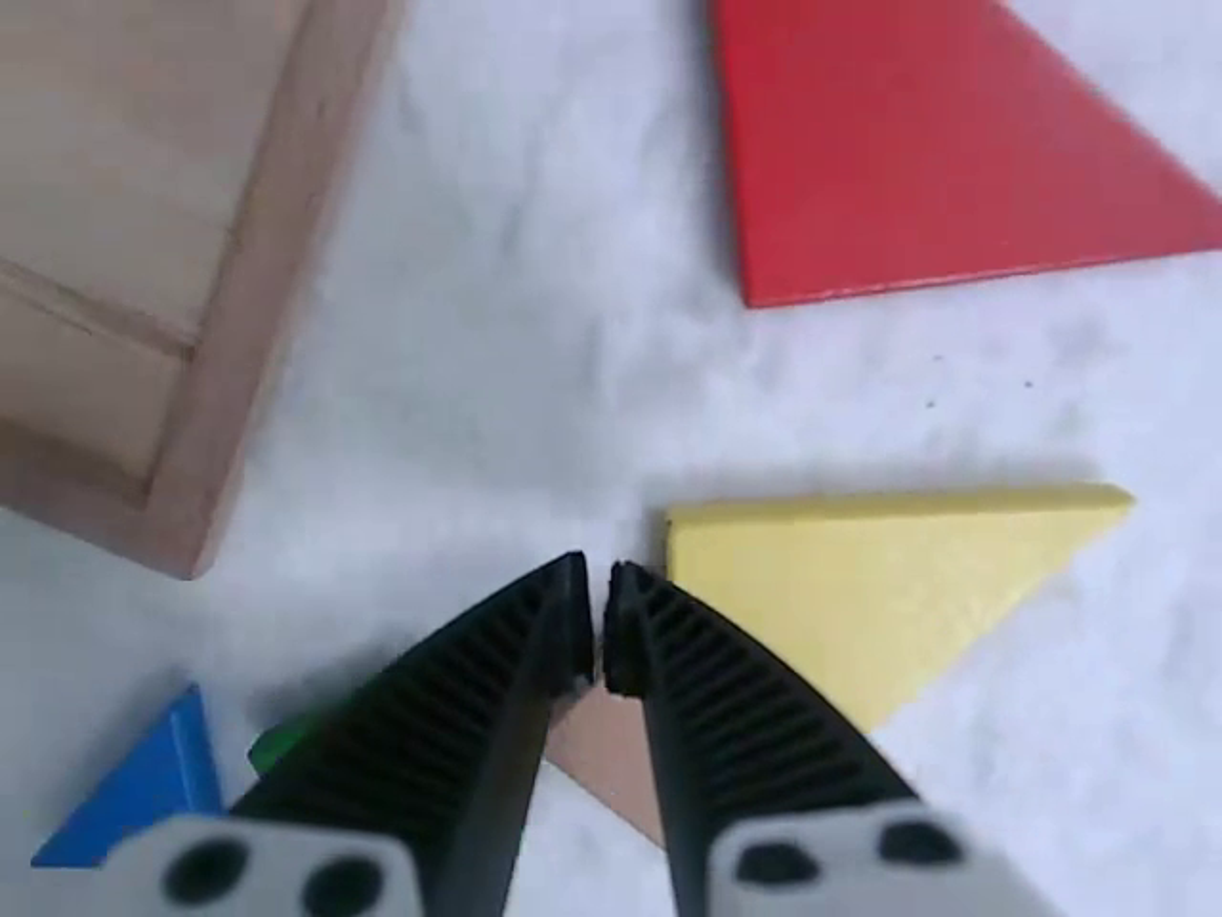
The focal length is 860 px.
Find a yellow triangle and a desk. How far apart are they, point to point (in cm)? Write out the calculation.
Yellow triangle: pixel (860, 574), depth ≈ 12.8 cm
Desk: pixel (535, 327), depth ≈ 12.8 cm
Gap in the image plane ≈ 6.0 cm
Depth gap = 12.8 - 12.8 = 0.0 cm
Total distance = √(gap in the image plane² + depth gap²) = √(6.0² + 0.0²) = 6.0 cm
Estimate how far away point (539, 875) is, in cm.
15.6
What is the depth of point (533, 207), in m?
0.12
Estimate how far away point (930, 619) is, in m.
0.13
